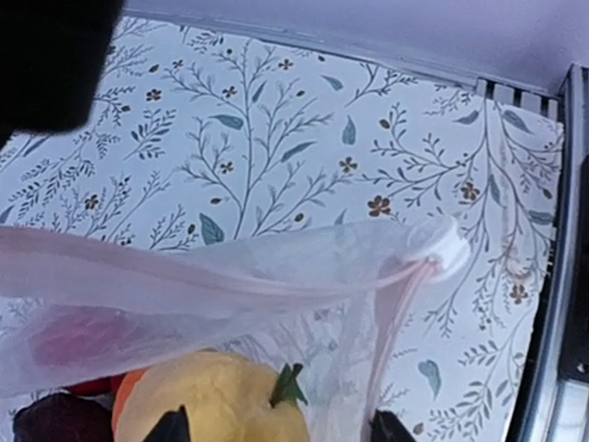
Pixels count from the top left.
<question>Could you check if the point at column 146, row 237 is closer to the camera than 70 centimeters?
Options: No | Yes</question>
<answer>Yes</answer>
<question>Could you check if the point at column 167, row 191 is closer to the camera than 16 centimeters?
Options: No | Yes</question>
<answer>No</answer>
<question>Could you check if the point at column 131, row 16 is closer to the camera than 40 centimeters?
Options: No | Yes</question>
<answer>No</answer>
<question>Could you check if the point at column 244, row 115 is closer to the camera than 60 centimeters?
Options: No | Yes</question>
<answer>Yes</answer>
<question>Could you check if the point at column 298, row 150 is closer to the camera than 60 centimeters?
Options: No | Yes</question>
<answer>Yes</answer>
<question>Could you check if the point at column 68, row 198 is closer to the camera than 90 centimeters?
Options: No | Yes</question>
<answer>Yes</answer>
<question>What's the distance from my viewpoint to the point at column 226, row 211?
Options: 38.5 centimeters | 25.5 centimeters</question>
<answer>38.5 centimeters</answer>
